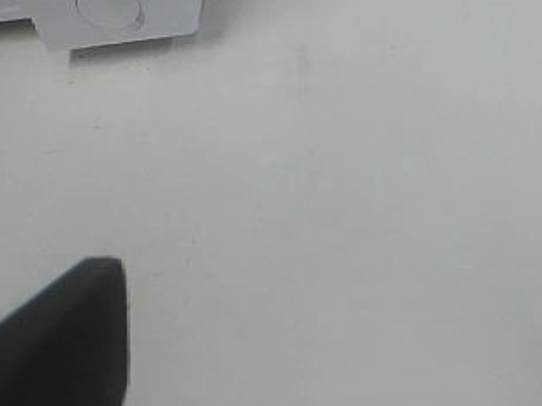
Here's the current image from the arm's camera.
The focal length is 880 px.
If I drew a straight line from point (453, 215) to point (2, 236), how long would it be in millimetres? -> Approximately 231 millimetres.
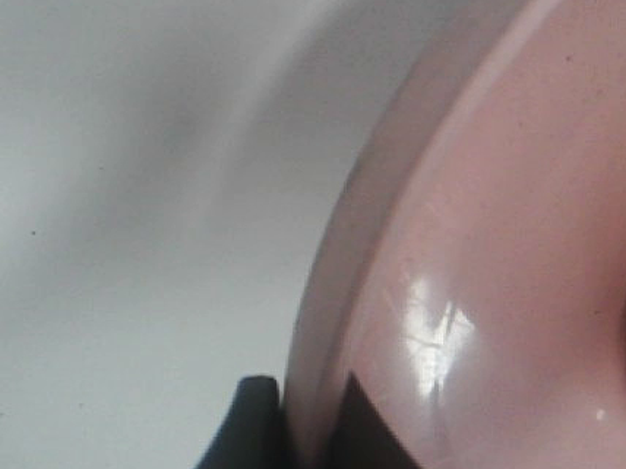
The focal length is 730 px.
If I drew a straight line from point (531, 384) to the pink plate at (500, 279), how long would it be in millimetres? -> Approximately 25 millimetres.
